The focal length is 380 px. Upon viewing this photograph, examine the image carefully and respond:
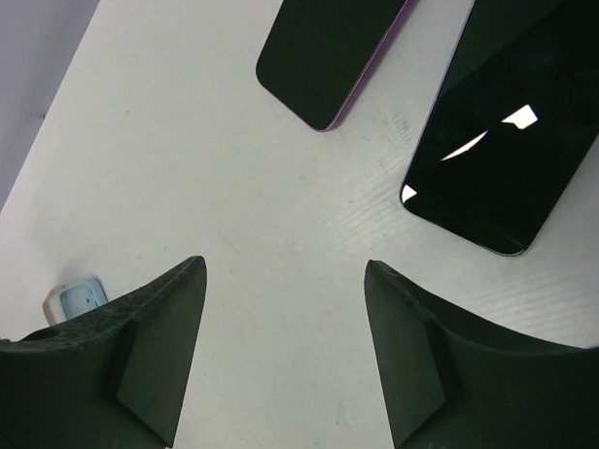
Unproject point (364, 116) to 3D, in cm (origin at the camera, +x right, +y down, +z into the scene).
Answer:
(3.7, -6.2, 21.8)

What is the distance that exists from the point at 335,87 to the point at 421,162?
6.6 centimetres

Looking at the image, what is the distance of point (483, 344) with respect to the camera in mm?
69

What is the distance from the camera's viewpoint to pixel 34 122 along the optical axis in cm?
45.1

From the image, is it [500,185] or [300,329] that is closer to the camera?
[500,185]

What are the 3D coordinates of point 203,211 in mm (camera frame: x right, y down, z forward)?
(-79, -11, 313)

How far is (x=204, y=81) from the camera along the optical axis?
280 millimetres

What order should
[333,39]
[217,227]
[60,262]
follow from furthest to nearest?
[60,262]
[217,227]
[333,39]

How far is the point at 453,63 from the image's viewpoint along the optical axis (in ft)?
0.590

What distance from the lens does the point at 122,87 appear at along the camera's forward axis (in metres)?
0.337

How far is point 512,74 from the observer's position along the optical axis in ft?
0.549

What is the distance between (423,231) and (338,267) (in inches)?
2.45

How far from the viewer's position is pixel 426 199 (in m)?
0.203

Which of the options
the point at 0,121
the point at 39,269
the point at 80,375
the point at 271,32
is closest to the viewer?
the point at 80,375

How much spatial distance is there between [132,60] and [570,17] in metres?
0.307

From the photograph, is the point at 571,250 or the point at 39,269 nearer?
the point at 571,250

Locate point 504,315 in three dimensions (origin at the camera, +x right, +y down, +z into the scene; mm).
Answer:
(107, 48, 202)

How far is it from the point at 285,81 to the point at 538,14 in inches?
5.29

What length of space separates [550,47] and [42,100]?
48.8 cm

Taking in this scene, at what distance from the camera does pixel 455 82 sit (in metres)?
0.181

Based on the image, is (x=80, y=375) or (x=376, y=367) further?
(x=376, y=367)

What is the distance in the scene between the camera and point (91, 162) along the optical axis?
394mm

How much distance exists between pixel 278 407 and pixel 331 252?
15.4cm
